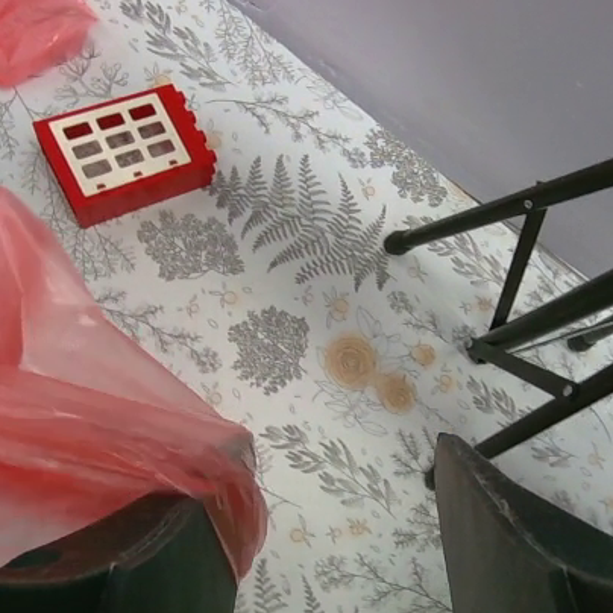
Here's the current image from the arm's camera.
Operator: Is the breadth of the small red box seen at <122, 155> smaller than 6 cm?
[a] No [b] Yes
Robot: a
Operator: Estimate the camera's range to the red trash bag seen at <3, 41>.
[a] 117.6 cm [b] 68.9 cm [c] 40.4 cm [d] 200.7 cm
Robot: c
